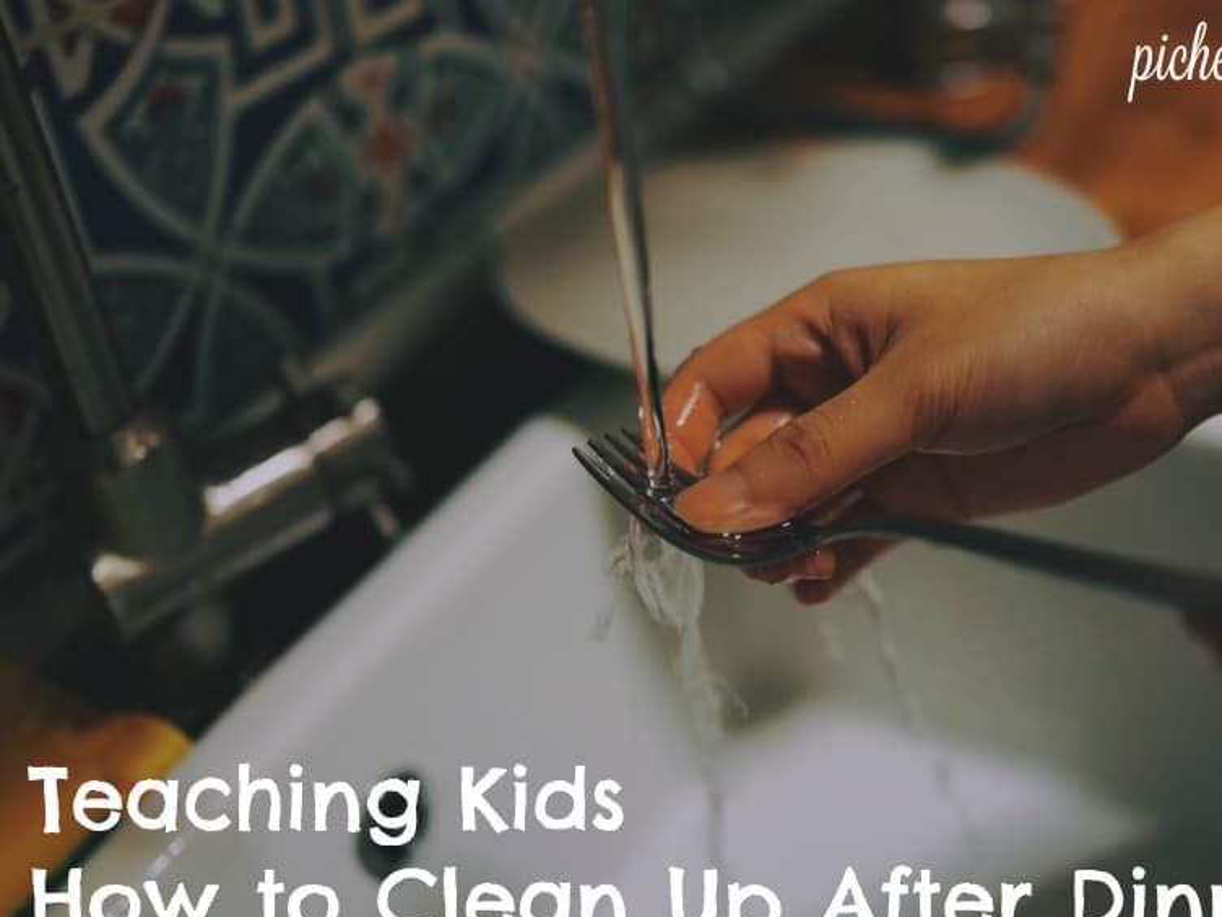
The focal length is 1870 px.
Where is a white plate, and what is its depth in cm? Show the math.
Position in the image: (777, 233)
Endpoints: (504, 282), (1089, 204)
Apparent size = √((1089 − 504)² + (282 − 204)²) = 590 px
Physical size ≈ 21.5 cm
Distance = focal length × physical size / apparent size = 1870 × 21.5 / 590 = 68.1 cm
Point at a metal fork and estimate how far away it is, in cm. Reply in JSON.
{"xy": [969, 538], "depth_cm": 49.0}
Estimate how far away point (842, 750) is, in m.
0.699
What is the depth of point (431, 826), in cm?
58.2
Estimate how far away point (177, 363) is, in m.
0.612
